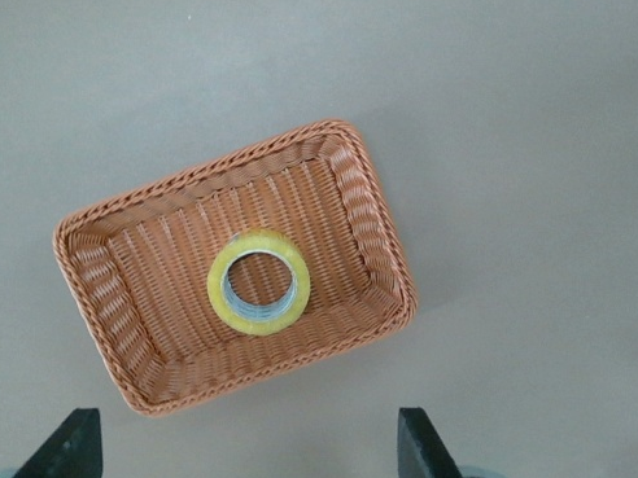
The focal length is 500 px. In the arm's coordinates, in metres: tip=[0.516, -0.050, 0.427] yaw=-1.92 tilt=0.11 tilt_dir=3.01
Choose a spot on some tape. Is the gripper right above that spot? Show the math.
Tape: pixel (257, 320)
Where the gripper would land: (265, 214)
Error right in the image ≈ -0.011 m
Error up in the image ≈ -0.111 m
Image right, in the arm's axes = (cos(yaw), sin(yaw)) = (cos(-1.92), sin(-1.92)) = (-0.342, -0.940)
Image up, in the arm's axes = (-sin(yaw), cos(yaw)) = (0.940, -0.342)
Move = error right * image right + error up * image up = -0.011 * (-0.342, -0.940) + (-0.111) * (0.940, -0.342) = (-0.101, 0.048) m
Target = tip + move = (0.516, -0.050) + (-0.101, 0.048) = (0.415, -0.002) m
Length of the move = sqrt((-0.101)^2 + 0.048^2) = 0.112 m
Lined up (within 0.02 m)? 0.112 >= 0.02, so no
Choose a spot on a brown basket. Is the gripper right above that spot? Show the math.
Brown basket: pixel (136, 253)
Where the gripper would land: (265, 214)
Error right in the image ≈ -0.149 m
Error up in the image ≈ -0.043 m
Image right, in the arm's axes = (cos(yaw), sin(yaw)) = (cos(-1.92), sin(-1.92)) = (-0.342, -0.940)
Image up, in the arm's axes = (-sin(yaw), cos(yaw)) = (0.940, -0.342)
Move = error right * image right + error up * image up = -0.149 * (-0.342, -0.940) + (-0.043) * (0.940, -0.342) = (0.011, 0.155) m
Target = tip + move = (0.516, -0.050) + (0.011, 0.155) = (0.527, 0.105) m
Length of the move = sqrt(0.011^2 + 0.155^2) = 0.155 m
Lined up (within 0.02 m)? 0.155 >= 0.02, so no
